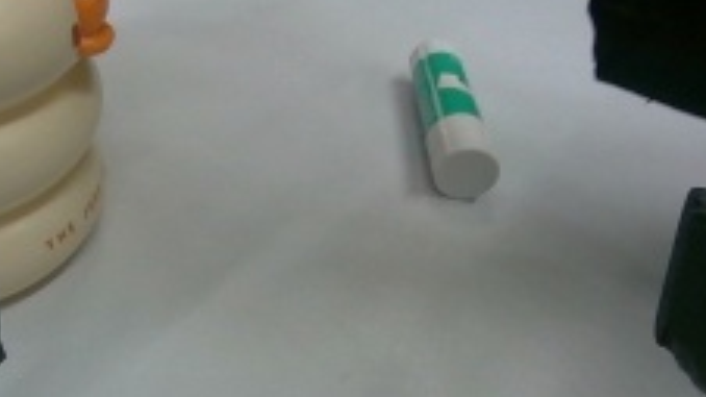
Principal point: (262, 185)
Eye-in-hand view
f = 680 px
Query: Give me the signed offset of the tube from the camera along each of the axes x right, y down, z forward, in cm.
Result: (7.8, -2.7, 28.0)
